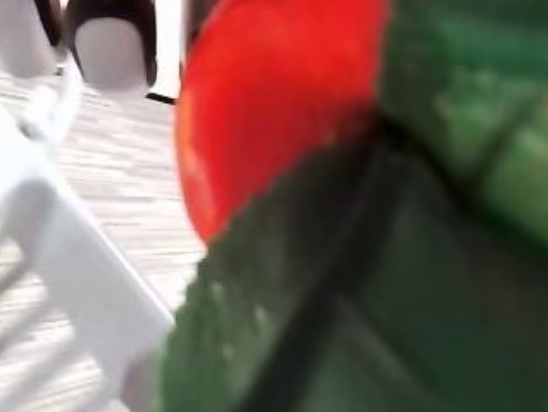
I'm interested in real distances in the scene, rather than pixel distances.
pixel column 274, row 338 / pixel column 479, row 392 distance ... 21 millimetres
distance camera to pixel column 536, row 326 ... 61 millimetres
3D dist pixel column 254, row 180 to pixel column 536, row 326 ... 40 millimetres
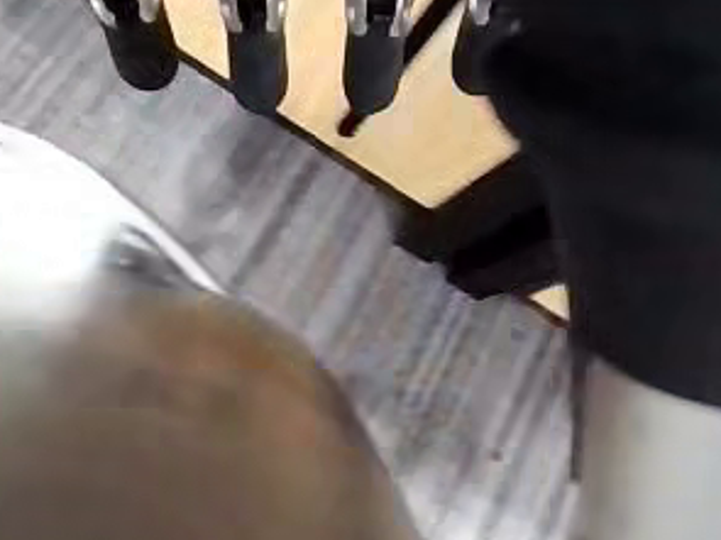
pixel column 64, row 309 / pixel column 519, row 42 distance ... 147 millimetres
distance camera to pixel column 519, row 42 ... 69 millimetres
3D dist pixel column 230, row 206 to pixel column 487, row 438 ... 335 millimetres
